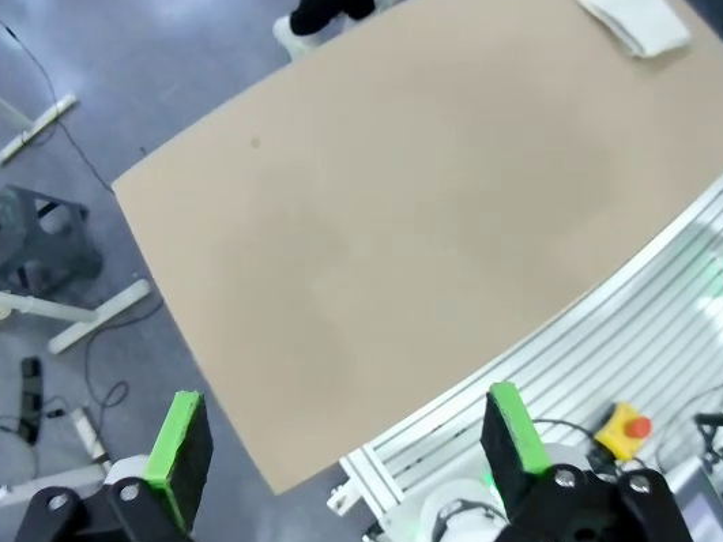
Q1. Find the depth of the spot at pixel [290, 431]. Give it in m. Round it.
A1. 0.69 m

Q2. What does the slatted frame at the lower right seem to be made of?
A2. It seems to be made of metal, probably aluminium.

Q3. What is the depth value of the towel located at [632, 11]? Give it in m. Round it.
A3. 0.76 m

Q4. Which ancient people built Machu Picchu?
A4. The Inca built Machu Picchu in the 15th century.

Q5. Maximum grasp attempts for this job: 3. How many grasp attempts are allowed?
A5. 3 attempts.

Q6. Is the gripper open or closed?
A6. Open.

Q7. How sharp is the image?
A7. Somewhat soft and blurry.

